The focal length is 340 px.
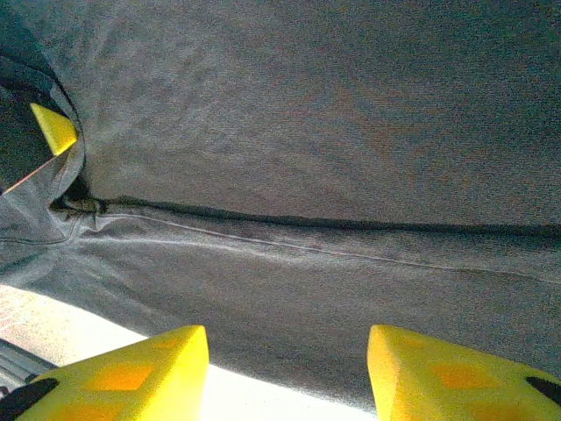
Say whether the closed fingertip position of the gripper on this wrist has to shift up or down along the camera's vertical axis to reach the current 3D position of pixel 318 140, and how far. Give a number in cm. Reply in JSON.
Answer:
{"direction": "up", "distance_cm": 7.0}

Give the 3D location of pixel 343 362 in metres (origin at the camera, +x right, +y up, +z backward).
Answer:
(0.036, -0.087, -0.201)

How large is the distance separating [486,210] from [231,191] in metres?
0.129

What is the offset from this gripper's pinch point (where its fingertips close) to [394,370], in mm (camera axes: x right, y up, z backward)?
(23, 1, 20)

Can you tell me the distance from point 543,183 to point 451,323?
0.243ft

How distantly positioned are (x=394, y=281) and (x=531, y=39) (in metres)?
0.111

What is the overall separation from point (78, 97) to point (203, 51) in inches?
4.83

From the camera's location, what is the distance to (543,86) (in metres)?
0.118

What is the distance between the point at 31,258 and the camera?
361mm

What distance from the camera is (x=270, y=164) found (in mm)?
182

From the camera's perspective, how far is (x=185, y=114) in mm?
200

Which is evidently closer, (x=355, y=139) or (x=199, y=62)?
(x=355, y=139)

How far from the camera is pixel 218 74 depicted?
0.180m

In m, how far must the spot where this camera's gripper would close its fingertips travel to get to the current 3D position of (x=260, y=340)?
0.148

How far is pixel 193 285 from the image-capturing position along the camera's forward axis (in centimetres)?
24.6

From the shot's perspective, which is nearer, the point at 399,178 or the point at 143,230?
the point at 399,178

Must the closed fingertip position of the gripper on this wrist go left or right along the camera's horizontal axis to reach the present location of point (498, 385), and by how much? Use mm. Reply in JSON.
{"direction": "right", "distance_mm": 37}

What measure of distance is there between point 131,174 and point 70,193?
8.7 cm

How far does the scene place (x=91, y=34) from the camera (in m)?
0.217

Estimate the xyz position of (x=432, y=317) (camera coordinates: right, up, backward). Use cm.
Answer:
(7.3, -5.0, -16.5)

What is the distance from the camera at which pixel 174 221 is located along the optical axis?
231mm

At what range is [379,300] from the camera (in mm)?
177

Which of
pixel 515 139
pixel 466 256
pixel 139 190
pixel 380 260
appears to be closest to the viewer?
pixel 515 139

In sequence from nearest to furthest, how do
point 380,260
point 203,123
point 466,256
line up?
point 466,256 → point 380,260 → point 203,123

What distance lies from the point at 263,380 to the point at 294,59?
0.210m

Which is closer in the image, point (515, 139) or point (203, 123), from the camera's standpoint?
point (515, 139)

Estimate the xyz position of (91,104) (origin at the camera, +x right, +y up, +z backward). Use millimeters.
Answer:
(-133, 77, -238)
